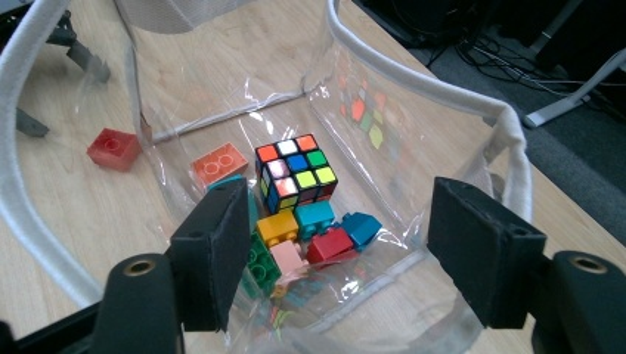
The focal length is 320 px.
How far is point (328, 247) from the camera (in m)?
0.27
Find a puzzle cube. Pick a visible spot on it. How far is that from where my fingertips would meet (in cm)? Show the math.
Where the fingertips would meet: at (337, 201), depth ≈ 11.2 cm
Puzzle cube: at (296, 176), depth ≈ 27.1 cm
Forward = object depth - fingertip depth = 27.1 - 11.2 = 15.9 cm
Right of the fingertips ≈ -2.2 cm
Down from the fingertips ≈ -1.0 cm
Straight-line distance = √(forward² + right² + down²) = √(15.9² + (-2.2)² + (-1.0)²) = 16.1 cm
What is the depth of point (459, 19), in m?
1.68
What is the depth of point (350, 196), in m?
0.34
